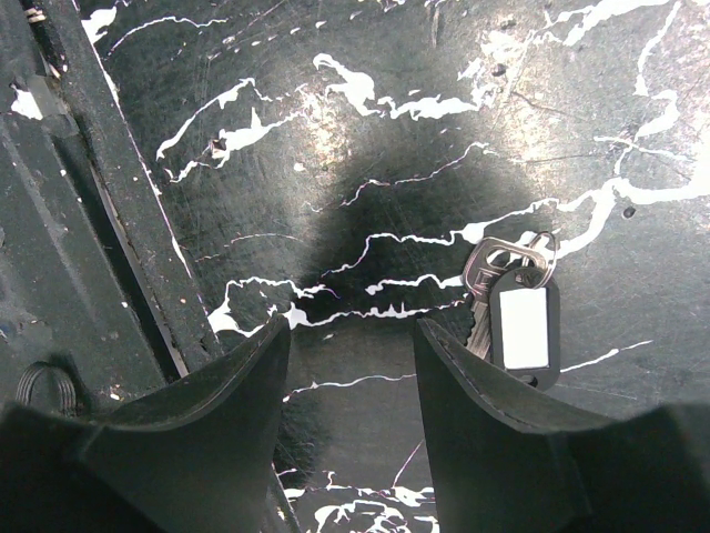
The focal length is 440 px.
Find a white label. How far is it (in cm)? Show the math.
Location: (524, 305)
Edge pixels: (502, 329), (547, 328)
Size in pixels = sqrt((547 - 502)**2 + (329 - 328)**2) = 45 px
Real size ~ 1.4 cm
Distance from the camera = focal length * real size / size in pixels = 440 * 1.4 / 45 = 13.7 cm
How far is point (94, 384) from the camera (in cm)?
19.0
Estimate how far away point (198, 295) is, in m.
0.163
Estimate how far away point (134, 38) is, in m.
0.136
